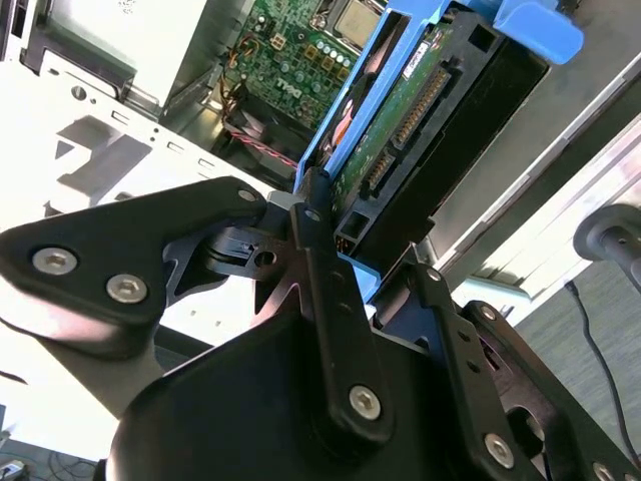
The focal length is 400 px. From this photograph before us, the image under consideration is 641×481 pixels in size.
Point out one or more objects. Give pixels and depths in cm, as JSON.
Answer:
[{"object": "disk", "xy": [401, 129], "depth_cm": 12.6}]

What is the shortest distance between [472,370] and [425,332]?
16mm

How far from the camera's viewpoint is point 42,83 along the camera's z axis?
23.9cm

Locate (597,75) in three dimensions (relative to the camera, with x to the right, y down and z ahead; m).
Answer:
(0.183, -0.107, 0.258)

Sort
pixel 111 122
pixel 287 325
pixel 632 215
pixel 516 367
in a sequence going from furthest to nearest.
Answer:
1. pixel 632 215
2. pixel 111 122
3. pixel 516 367
4. pixel 287 325

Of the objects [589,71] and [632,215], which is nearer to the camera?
[589,71]

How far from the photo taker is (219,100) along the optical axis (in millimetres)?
369

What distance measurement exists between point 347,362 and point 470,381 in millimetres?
30

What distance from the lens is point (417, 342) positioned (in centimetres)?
10.4

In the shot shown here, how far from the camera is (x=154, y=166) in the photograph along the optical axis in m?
0.45

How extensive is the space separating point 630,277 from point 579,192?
109 mm

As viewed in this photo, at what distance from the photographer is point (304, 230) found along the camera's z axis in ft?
0.36

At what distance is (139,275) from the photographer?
7.3cm

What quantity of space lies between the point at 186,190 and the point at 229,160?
178mm

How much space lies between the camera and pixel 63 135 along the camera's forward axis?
0.39 metres

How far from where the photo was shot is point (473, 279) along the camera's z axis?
512 millimetres

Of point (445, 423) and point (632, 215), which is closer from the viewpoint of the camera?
point (445, 423)

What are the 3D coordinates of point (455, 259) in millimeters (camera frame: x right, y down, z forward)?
(106, 16, 309)
